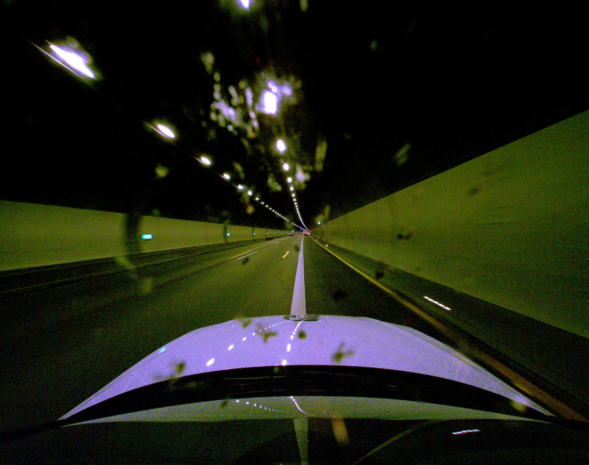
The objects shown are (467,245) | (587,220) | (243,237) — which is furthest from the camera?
(243,237)

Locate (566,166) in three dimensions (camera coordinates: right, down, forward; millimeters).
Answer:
(3929, -942, 3228)

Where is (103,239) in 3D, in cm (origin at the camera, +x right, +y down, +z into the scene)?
(-1262, 55, 1429)

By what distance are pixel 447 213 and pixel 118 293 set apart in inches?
345

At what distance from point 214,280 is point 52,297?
372cm

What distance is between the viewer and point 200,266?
10.2 m

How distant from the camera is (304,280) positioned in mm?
7013

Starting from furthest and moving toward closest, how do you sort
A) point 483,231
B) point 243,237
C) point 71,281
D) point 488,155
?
point 243,237 → point 71,281 → point 483,231 → point 488,155

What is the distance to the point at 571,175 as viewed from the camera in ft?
10.5

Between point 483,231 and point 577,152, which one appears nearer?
point 577,152

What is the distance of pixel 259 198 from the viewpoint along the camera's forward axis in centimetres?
3858

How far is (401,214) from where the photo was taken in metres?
8.67

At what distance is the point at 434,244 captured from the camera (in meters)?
6.47

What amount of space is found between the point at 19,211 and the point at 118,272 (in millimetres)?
6104

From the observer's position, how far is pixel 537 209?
3.69m

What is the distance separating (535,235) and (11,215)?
17687mm

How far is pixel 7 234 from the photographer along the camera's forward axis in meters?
9.66

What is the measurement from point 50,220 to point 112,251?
3905 mm

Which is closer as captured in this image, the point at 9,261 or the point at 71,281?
the point at 71,281

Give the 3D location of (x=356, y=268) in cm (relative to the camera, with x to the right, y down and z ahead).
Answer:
(245, 157, 934)

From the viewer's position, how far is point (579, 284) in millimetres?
3035

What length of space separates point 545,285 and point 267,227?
72942mm

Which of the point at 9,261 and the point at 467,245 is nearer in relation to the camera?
the point at 467,245
